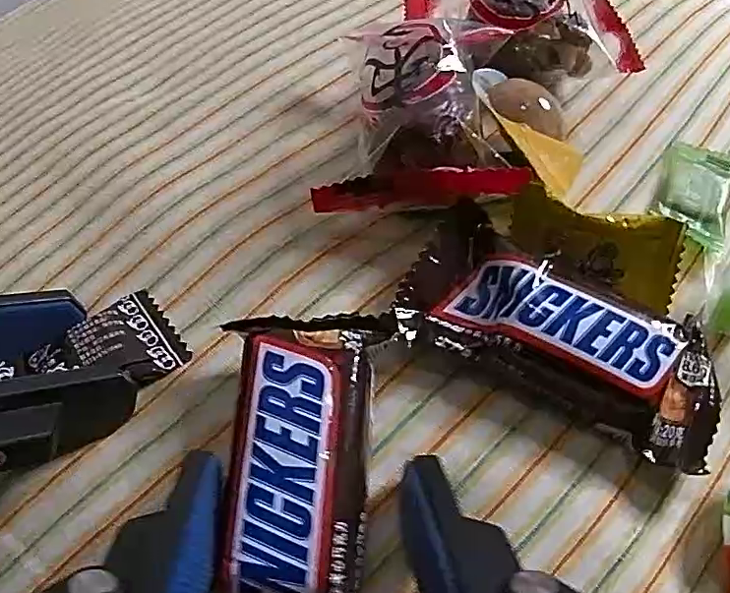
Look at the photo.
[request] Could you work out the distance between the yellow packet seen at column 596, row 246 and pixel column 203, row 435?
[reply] 102 mm.
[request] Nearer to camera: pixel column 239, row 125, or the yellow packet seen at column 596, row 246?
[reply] The yellow packet seen at column 596, row 246.
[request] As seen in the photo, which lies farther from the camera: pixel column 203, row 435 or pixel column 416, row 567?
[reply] Pixel column 203, row 435.
